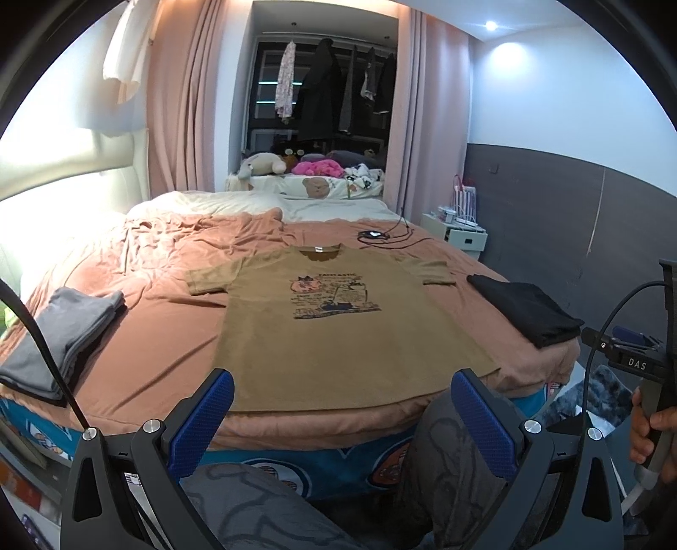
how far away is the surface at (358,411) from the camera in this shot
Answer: roughly 14 inches
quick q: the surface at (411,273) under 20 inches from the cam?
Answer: nope
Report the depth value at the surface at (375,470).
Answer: roughly 18 inches
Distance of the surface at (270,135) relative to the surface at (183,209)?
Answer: roughly 68 inches
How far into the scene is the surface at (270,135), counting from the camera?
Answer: roughly 92 inches
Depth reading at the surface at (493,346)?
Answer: roughly 20 inches
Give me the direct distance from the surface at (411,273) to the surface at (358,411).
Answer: roughly 22 inches
